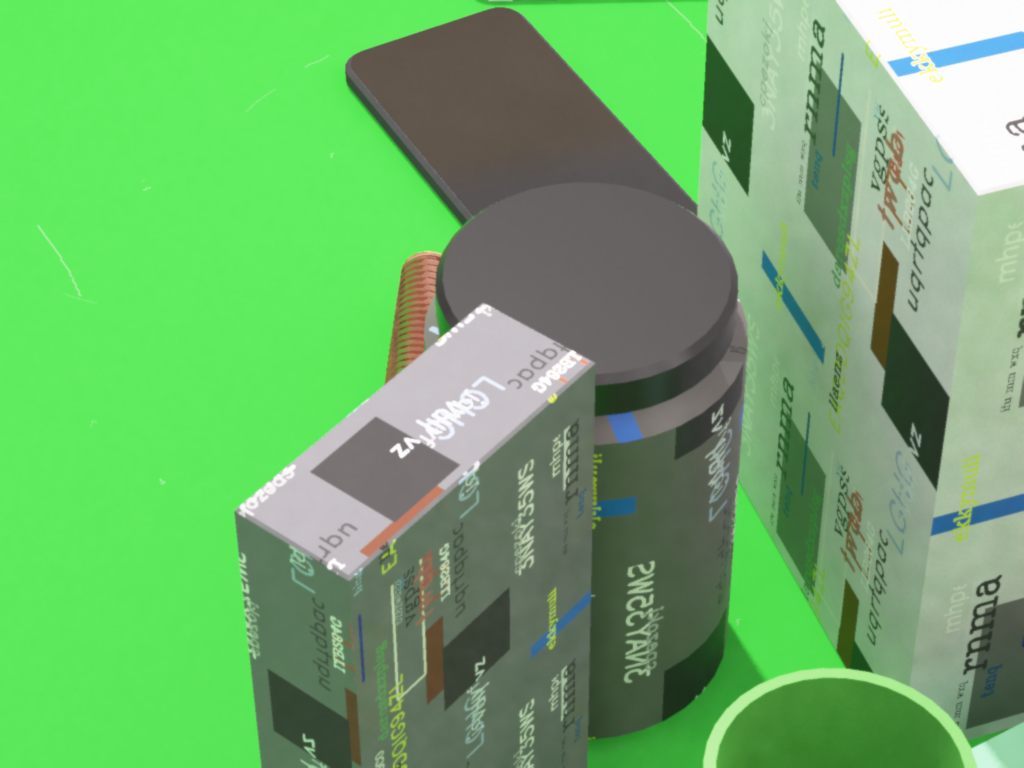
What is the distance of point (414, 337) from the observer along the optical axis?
0.909 meters

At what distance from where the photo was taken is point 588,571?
74.3cm

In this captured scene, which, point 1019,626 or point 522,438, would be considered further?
point 1019,626

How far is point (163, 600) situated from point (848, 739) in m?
0.242

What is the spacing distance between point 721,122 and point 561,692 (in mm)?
179

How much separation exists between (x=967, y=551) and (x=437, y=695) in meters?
0.154

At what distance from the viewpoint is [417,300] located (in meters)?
0.923

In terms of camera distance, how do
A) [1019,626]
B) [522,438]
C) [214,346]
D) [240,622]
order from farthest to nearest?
[214,346]
[240,622]
[1019,626]
[522,438]

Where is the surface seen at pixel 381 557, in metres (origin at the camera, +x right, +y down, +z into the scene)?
(-0.030, 0.040, 0.649)

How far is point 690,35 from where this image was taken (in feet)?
3.494

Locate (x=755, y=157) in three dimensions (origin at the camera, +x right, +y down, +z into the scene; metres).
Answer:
(0.069, -0.065, 0.810)

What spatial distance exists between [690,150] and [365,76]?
122 millimetres

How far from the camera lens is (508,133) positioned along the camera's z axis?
1.010 meters

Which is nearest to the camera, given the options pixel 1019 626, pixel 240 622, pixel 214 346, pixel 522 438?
pixel 522 438

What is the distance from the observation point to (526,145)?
1005mm

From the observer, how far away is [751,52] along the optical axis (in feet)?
2.602

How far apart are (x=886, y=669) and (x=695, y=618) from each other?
0.188 feet

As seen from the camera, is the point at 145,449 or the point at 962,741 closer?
the point at 962,741

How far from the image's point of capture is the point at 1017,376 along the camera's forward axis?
71.8 cm

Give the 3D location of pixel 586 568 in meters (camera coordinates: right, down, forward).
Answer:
(0.019, 0.048, 0.741)

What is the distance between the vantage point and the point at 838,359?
78.5cm

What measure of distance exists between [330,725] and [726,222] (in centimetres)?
23.4

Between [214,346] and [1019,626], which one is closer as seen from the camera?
[1019,626]
